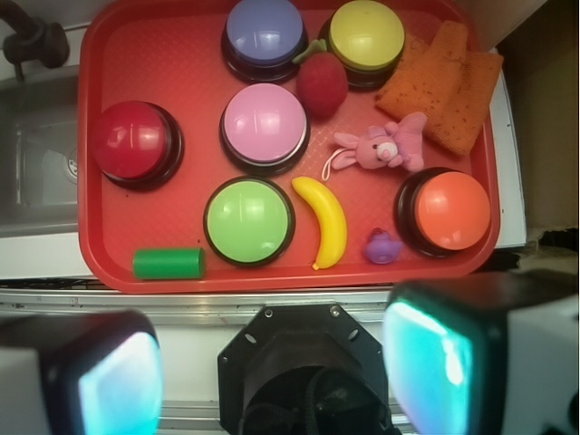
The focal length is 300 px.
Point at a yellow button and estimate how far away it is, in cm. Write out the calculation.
Location: (367, 34)
Opposite edges: (327, 43), (404, 43)
Size in pixels = 404 - 327 = 77 px
Real size ≈ 7.4 cm
Distance = focal length × real size / size in pixels = 300 × 7.4 / 77 = 28.8 cm
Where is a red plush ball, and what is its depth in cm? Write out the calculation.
Location: (323, 83)
Opposite edges: (302, 52), (337, 108)
Size in pixels = √((337 - 302)² + (108 - 52)²) = 66 px
Real size ≈ 6.2 cm
Distance = focal length × real size / size in pixels = 300 × 6.2 / 66 = 28.2 cm
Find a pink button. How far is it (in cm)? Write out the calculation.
Location: (264, 124)
Opposite edges: (226, 107), (304, 146)
Size in pixels = √((304 - 226)² + (146 - 107)²) = 87 px
Real size ≈ 8.0 cm
Distance = focal length × real size / size in pixels = 300 × 8.0 / 87 = 27.6 cm
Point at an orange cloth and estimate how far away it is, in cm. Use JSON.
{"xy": [449, 85], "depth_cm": 27.5}
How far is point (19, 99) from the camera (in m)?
0.31
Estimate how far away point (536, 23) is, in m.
0.26
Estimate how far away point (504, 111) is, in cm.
31.3
